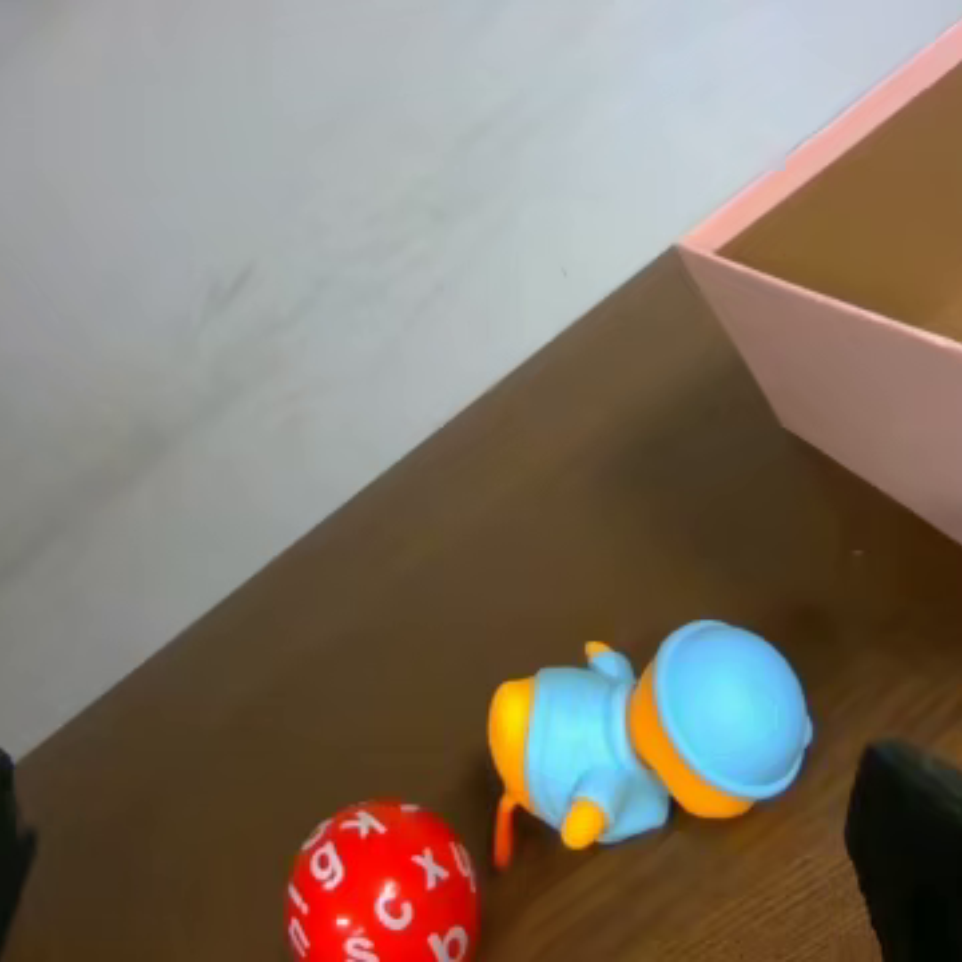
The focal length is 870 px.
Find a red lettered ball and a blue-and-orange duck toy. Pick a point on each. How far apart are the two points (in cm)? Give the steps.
Red lettered ball: at (383, 891), depth ≈ 26.3 cm
Blue-and-orange duck toy: at (658, 736), depth ≈ 26.1 cm
Offset in the image plane ≈ 9.6 cm
Depth offset = 26.3 − 26.1 = 0.2 cm
Distance = √(offset in the image plane² + depth offset²) = √(9.6² + 0.2²) = 9.6 cm
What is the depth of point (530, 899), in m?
0.29
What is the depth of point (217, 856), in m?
0.43
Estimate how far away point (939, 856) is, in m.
0.08
